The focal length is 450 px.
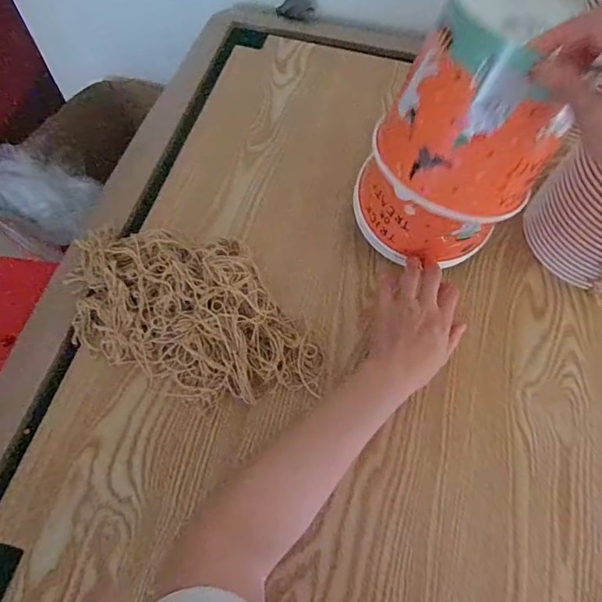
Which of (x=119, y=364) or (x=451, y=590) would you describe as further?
(x=119, y=364)

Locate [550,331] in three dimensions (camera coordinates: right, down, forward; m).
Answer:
(0.281, 0.034, 0.504)

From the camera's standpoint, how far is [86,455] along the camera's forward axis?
43.2 cm

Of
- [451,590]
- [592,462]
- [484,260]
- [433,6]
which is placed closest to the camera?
[451,590]

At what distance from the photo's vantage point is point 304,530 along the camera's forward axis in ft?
1.329

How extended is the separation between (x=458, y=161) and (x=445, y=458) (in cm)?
28.2

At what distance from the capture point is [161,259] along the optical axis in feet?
1.541

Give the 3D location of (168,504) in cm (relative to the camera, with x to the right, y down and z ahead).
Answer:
(-12.2, 18.7, 41.2)

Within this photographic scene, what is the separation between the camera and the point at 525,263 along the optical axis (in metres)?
0.539

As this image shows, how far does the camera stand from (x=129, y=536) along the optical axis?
40.1 centimetres

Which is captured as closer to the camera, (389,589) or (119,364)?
(389,589)

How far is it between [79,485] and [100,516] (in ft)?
0.119

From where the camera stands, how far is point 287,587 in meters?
0.386

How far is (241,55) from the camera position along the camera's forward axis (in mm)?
678

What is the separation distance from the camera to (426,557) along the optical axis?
0.404m

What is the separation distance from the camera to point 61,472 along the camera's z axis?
1.393ft

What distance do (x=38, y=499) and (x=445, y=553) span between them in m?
0.376

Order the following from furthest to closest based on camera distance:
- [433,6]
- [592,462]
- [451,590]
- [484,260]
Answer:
[433,6] > [484,260] > [592,462] > [451,590]

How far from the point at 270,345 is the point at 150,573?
226 millimetres

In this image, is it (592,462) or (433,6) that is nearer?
(592,462)

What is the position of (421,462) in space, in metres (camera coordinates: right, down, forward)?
(0.118, 0.159, 0.439)

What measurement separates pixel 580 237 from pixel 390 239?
22.0 centimetres

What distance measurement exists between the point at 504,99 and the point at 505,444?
0.323 meters
